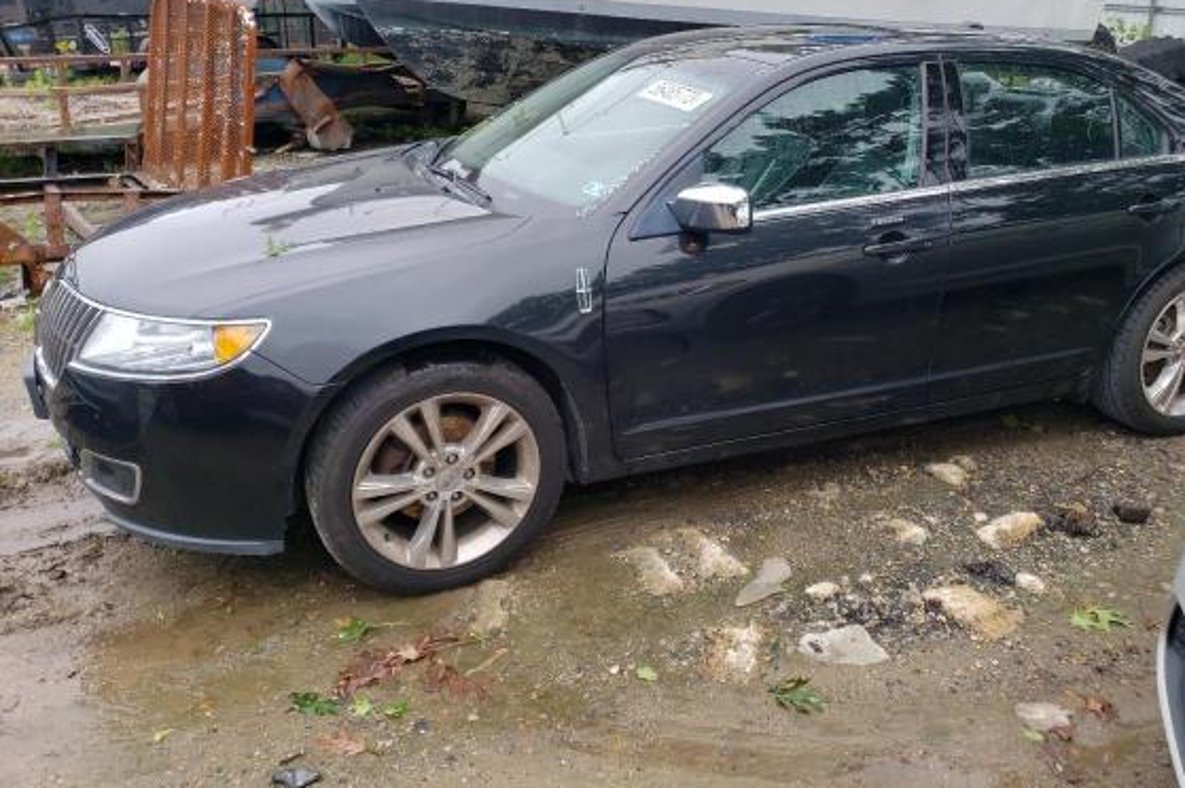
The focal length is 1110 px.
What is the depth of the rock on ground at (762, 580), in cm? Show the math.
Edge pixels: (783, 557), (742, 607)
Real size ~ 19.8 cm
Size in pixels = sqrt((783 - 742)**2 + (607 - 557)**2) = 65 px
Distance = focal length * real size / size in pixels = 1110 * 19.8 / 65 = 338.1 cm
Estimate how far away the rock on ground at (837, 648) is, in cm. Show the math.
Edge pixels: (798, 649), (885, 649)
Real size ~ 24.3 cm
Size in pixels = 885 - 798 = 87 px
Distance = focal length * real size / size in pixels = 1110 * 24.3 / 87 = 310.0 cm
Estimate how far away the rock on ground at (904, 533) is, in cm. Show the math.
Edge pixels: (879, 522), (927, 541)
Real size ~ 17.6 cm
Size in pixels = sqrt((927 - 879)**2 + (541 - 522)**2) = 52 px
Distance = focal length * real size / size in pixels = 1110 * 17.6 / 52 = 375.7 cm
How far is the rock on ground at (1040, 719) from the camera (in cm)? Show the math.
Edge pixels: (1015, 714), (1072, 714)
Real size ~ 14.8 cm
Size in pixels = 1072 - 1015 = 57 px
Distance = focal length * real size / size in pixels = 1110 * 14.8 / 57 = 288.2 cm
